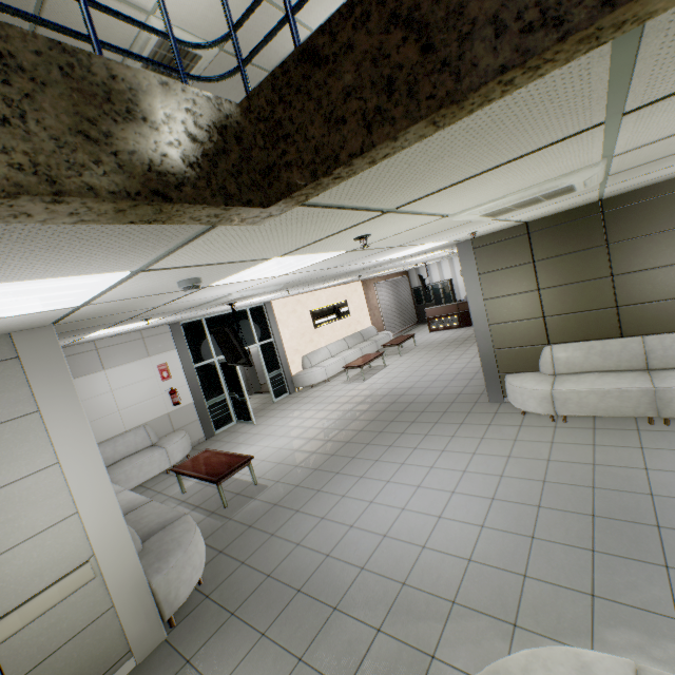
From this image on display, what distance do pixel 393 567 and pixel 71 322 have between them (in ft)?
13.3

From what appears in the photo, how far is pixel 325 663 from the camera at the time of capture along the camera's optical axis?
9.16ft

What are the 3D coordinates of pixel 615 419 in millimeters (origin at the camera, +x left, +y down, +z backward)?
(-4272, 1256, -5188)

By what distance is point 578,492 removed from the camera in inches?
155

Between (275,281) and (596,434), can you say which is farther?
(596,434)

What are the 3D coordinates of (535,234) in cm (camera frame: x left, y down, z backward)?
(-337, -175, -575)

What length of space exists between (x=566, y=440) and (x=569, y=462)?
60cm

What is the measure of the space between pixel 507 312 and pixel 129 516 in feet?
23.0

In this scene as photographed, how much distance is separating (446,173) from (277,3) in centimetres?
491

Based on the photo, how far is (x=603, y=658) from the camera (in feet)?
6.13

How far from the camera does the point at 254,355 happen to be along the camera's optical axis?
1470 centimetres

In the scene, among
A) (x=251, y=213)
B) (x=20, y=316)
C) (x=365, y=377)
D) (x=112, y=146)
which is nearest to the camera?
(x=112, y=146)

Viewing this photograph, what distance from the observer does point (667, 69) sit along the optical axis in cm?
97

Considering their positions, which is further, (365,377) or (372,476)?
(365,377)

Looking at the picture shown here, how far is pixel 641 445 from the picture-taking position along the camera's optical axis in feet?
14.5

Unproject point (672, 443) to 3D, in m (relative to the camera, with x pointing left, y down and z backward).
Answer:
(-4.29, 1.36, -4.32)

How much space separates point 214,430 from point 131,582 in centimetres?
641

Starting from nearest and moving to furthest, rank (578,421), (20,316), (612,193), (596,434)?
1. (20,316)
2. (612,193)
3. (596,434)
4. (578,421)

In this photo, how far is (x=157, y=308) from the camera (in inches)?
158

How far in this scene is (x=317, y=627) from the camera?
3.12 meters

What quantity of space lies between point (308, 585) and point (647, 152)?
4.73 m

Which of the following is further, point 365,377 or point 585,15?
point 365,377

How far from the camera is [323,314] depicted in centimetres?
1358
